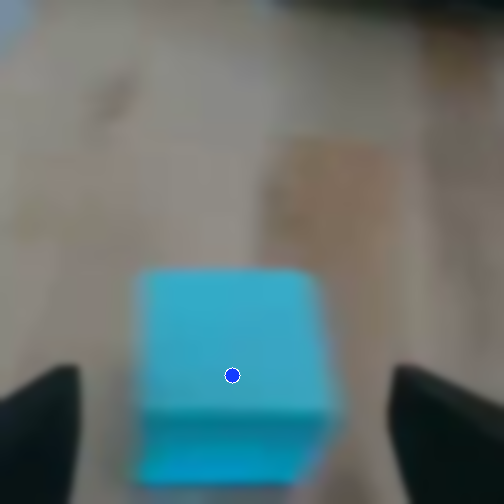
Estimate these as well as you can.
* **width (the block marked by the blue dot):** 3 centimetres.
